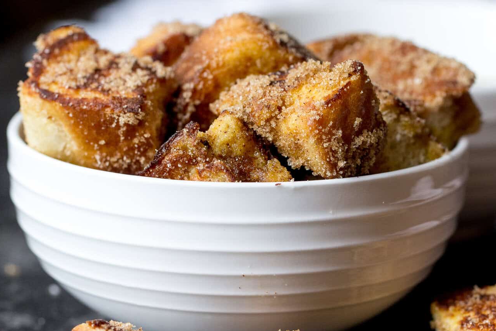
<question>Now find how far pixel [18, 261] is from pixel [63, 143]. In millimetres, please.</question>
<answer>117 millimetres.</answer>
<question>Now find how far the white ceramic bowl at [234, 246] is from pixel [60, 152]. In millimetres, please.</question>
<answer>70 millimetres.</answer>
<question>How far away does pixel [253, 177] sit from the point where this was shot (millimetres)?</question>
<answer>317 millimetres.</answer>
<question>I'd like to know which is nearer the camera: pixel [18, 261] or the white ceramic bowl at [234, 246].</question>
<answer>The white ceramic bowl at [234, 246].</answer>
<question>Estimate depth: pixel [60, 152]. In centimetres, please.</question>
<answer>34.1 centimetres.</answer>
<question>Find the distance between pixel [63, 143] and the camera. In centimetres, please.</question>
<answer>33.9 centimetres.</answer>
